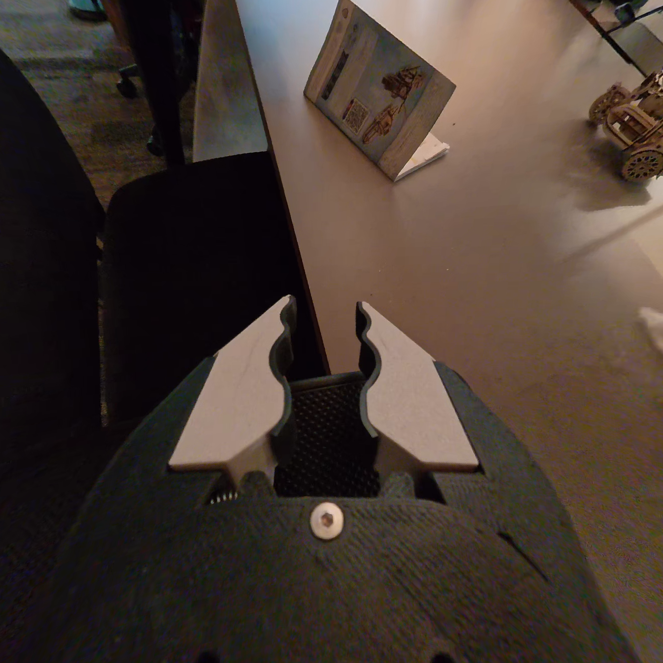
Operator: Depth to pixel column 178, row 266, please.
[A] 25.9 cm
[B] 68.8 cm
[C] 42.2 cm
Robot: C
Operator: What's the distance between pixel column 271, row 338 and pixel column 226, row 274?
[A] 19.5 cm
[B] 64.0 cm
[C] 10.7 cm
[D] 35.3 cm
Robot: D
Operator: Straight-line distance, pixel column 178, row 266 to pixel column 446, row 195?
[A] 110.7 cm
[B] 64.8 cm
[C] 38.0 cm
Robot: C
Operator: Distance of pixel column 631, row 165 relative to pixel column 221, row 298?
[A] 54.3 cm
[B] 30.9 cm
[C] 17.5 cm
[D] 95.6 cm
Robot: A
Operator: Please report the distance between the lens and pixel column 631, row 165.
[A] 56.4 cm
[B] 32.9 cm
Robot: B
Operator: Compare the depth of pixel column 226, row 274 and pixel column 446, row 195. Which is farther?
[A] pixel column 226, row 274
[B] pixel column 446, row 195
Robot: A
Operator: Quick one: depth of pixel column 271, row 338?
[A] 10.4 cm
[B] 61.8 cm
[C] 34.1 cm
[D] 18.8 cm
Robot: A
